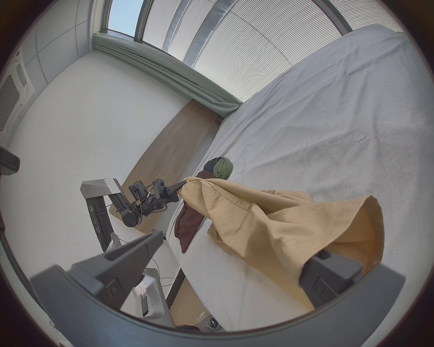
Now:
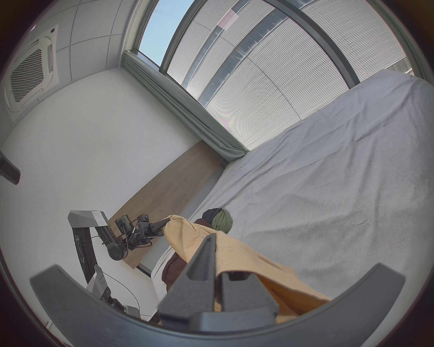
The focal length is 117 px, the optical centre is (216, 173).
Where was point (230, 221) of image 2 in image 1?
[230, 165]
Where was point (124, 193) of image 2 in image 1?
[125, 166]
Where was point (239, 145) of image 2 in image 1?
[232, 98]
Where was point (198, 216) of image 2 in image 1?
[199, 170]
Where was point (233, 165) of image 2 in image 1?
[228, 118]
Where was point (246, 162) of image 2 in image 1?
[241, 113]
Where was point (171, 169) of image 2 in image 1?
[166, 133]
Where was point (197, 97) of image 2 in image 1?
[182, 59]
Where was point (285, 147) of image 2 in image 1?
[278, 90]
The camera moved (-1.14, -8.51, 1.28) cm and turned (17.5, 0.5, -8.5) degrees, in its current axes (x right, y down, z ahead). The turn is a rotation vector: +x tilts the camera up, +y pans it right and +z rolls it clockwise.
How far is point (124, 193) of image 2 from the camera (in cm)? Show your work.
Match in image 1: (125, 166)
Lens distortion: too large to triangulate
Estimated depth: about 83.0 cm
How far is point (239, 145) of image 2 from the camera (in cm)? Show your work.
Match in image 1: (232, 98)
Lens distortion: too large to triangulate
Estimated depth: about 131.3 cm
